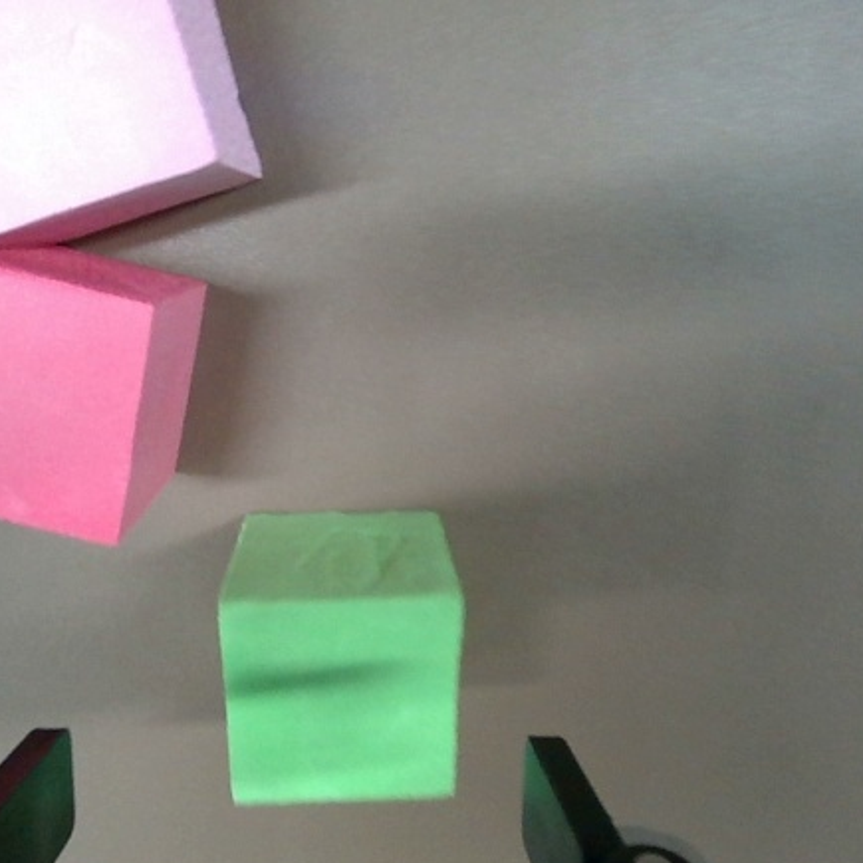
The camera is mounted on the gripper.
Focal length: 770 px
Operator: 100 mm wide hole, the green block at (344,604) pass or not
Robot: yes
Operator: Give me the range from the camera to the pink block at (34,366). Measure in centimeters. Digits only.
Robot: 17.3
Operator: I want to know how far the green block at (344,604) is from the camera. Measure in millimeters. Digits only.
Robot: 187
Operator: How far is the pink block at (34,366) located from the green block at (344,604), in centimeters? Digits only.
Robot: 9.0
